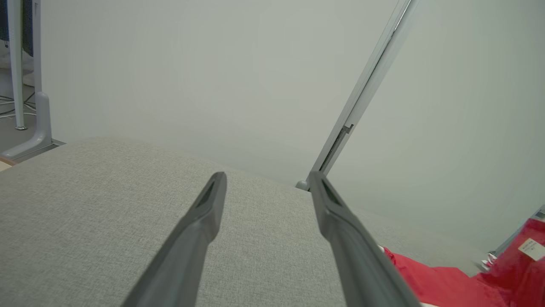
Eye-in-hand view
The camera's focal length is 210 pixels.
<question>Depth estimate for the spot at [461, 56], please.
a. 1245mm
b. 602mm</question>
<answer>b.</answer>
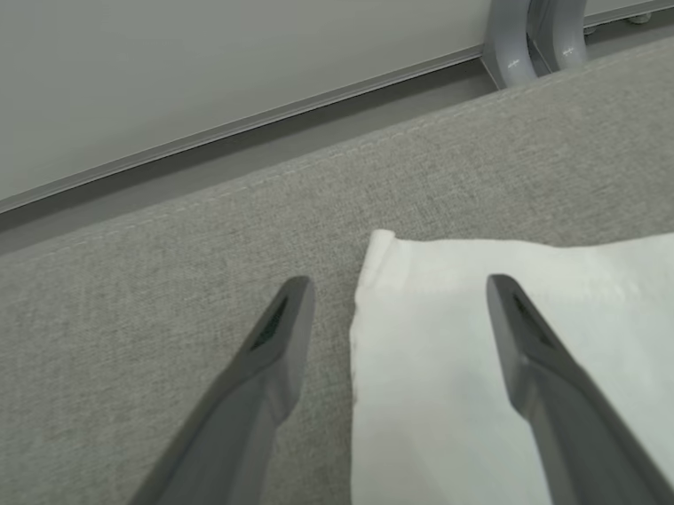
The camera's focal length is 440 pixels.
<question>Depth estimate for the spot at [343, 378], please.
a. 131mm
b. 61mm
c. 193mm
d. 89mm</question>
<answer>a.</answer>
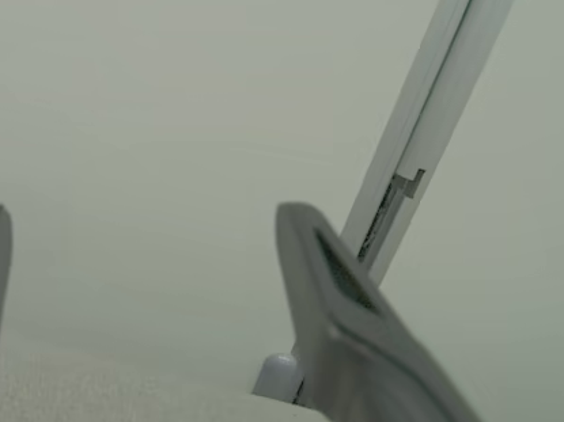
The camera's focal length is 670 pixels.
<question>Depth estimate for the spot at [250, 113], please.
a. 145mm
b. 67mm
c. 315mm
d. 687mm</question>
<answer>d.</answer>
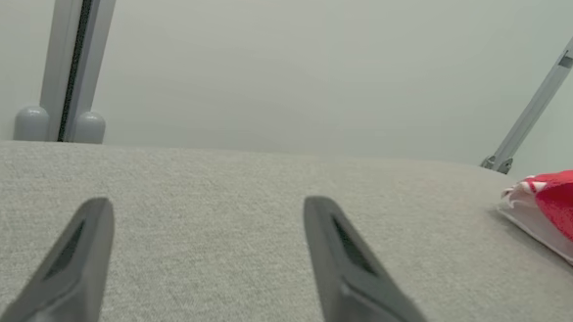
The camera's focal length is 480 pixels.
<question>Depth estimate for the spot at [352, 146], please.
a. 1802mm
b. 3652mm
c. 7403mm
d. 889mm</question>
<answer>d.</answer>
